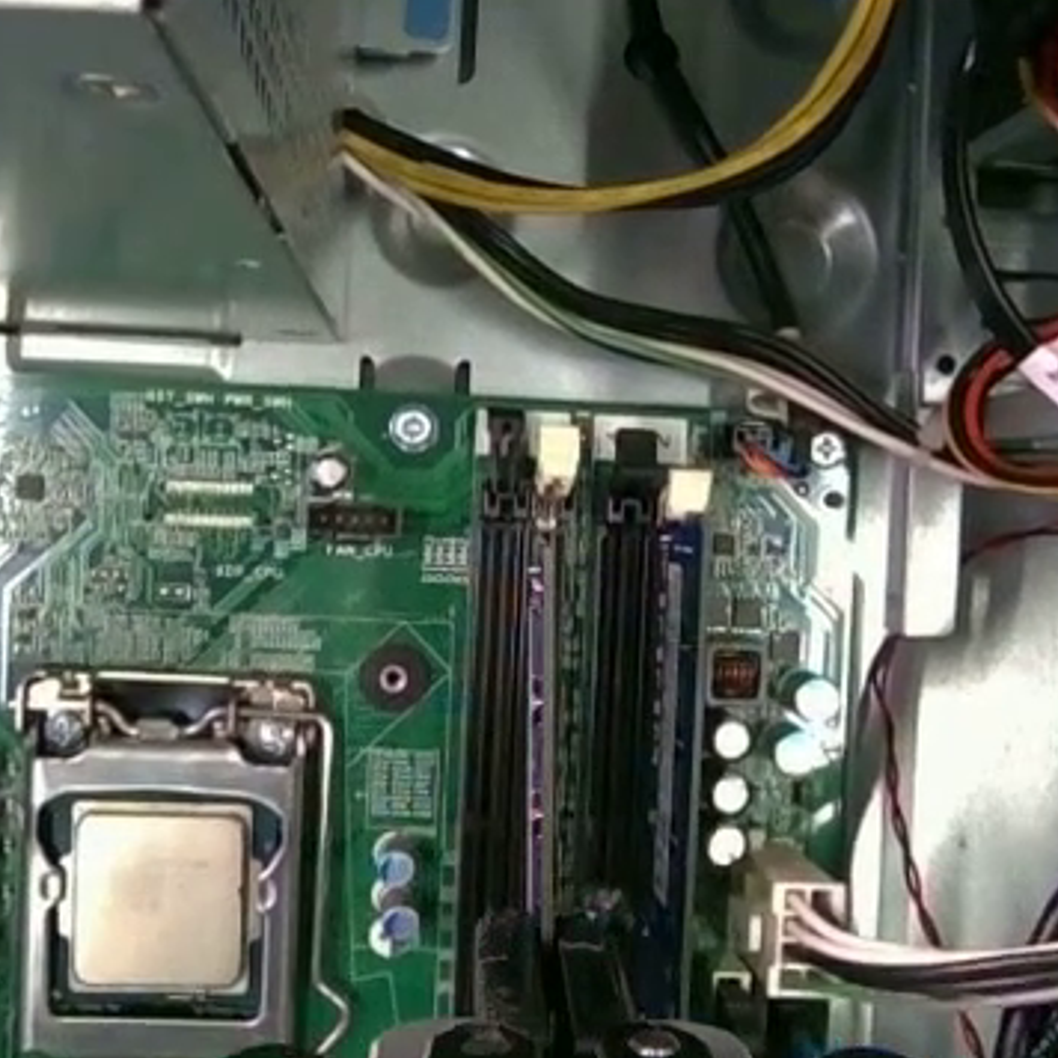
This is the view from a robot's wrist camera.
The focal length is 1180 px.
The depth of the processor is 8 inches.
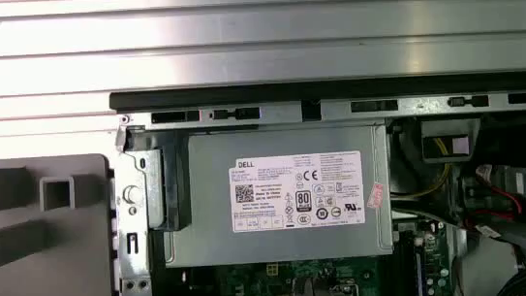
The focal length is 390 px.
The depth of the power supply is 9 inches.
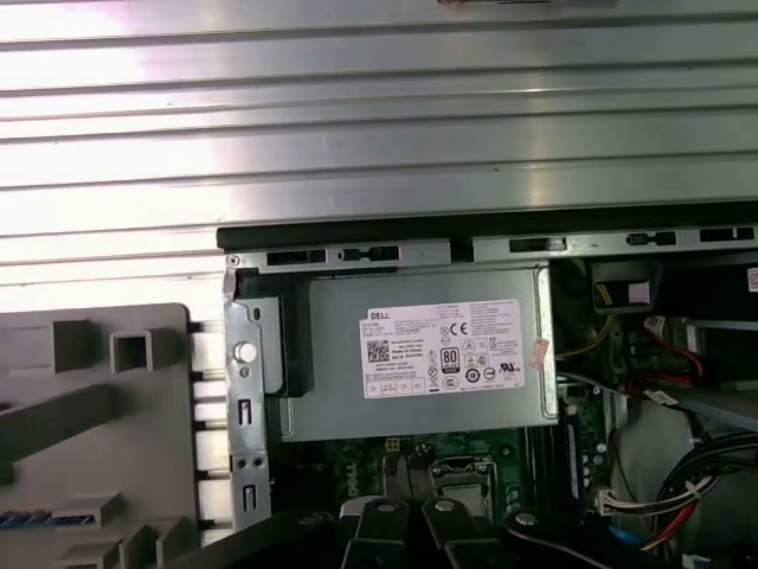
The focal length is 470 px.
The depth of the power supply is 9 inches.
